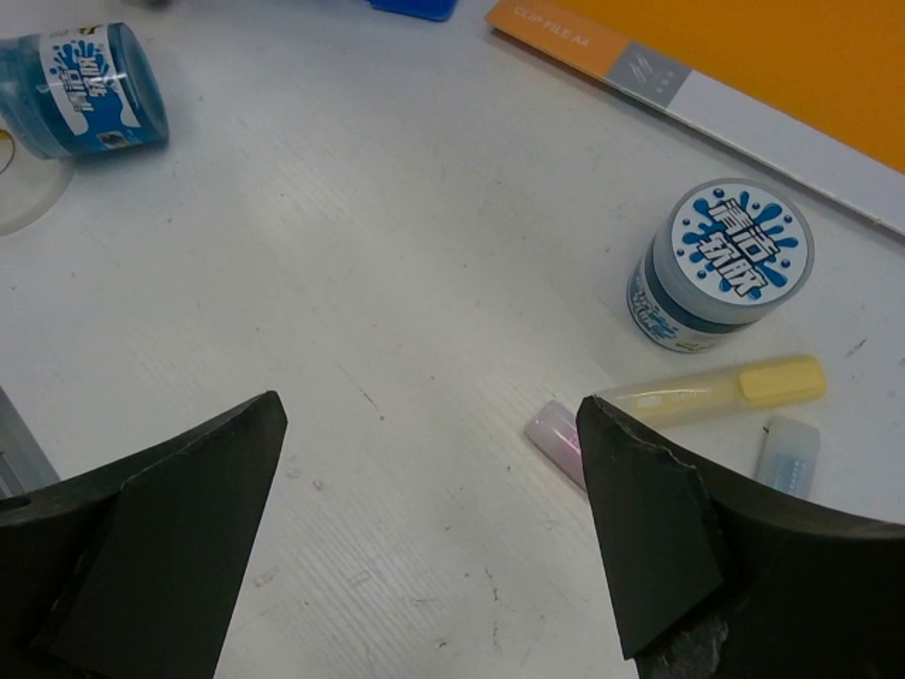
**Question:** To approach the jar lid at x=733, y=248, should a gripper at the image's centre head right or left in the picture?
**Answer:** right

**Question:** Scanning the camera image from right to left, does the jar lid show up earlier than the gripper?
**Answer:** yes

